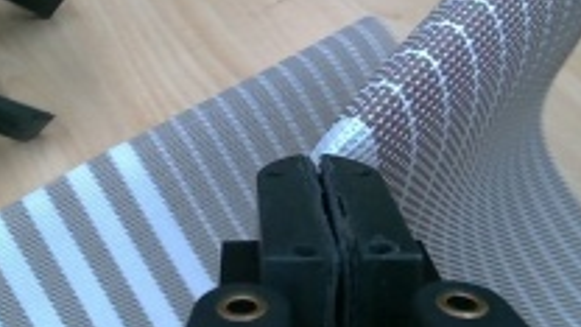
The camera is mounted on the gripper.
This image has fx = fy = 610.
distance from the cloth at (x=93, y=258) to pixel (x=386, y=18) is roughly 23 cm
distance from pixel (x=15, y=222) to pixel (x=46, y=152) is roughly 6 cm
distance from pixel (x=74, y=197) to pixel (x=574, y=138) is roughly 27 cm
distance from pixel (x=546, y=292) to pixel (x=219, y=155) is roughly 17 cm
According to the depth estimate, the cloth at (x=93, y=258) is 29 cm from the camera.
